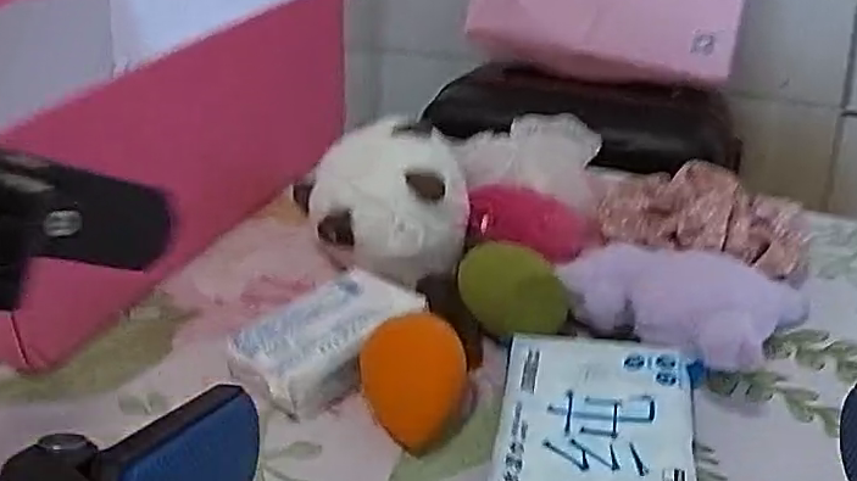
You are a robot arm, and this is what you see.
(1) Suppose a half-photo thumbnail must include the patterned cloth @ <705, 214>. Which half, left or right, should it show?
(A) right
(B) left
Solution: (A)
(2) If a bug swapped left and right in a detector, which object would it wrongly call the right one, the pink sponge @ <528, 221> or the purple plush @ <686, 300>?
(A) the purple plush
(B) the pink sponge
Solution: (B)
(3) If the purple plush @ <686, 300> slid steadily rightward across the picture while the green sponge @ <512, 287> stayed put, would their side-to-side gap shrink at first?
(A) yes
(B) no
Solution: (B)
